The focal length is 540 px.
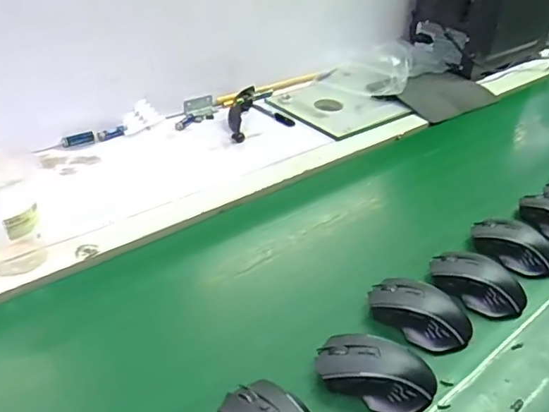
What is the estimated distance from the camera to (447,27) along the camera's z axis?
112.1 centimetres

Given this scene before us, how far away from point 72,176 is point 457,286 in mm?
563

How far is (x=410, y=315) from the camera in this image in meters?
0.576

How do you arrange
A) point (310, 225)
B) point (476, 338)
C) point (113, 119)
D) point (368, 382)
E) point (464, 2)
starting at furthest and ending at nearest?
point (464, 2) > point (113, 119) > point (310, 225) > point (476, 338) > point (368, 382)

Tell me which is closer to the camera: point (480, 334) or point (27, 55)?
point (480, 334)

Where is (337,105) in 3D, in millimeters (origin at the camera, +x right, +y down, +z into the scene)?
(125, -195, 1060)

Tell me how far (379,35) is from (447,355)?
869 millimetres

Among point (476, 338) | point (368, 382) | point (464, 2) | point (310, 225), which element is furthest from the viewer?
point (464, 2)

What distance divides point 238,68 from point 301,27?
173mm

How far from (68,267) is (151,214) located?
0.144 m

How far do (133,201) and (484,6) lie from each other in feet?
2.637

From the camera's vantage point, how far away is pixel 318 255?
0.737 meters

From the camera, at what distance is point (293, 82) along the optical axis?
3.672ft

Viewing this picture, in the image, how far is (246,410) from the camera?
465 mm

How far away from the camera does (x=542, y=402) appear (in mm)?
511

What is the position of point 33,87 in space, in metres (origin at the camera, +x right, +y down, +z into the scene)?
(-0.350, -0.172, 0.842)

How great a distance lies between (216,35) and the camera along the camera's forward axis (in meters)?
1.004

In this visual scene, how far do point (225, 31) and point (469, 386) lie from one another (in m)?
0.757

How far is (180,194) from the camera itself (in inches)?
33.30

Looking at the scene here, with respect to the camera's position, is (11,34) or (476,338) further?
(11,34)

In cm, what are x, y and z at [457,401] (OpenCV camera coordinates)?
(17.7, 19.0, 50.7)

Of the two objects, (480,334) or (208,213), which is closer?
(480,334)

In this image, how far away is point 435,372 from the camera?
22.01 inches
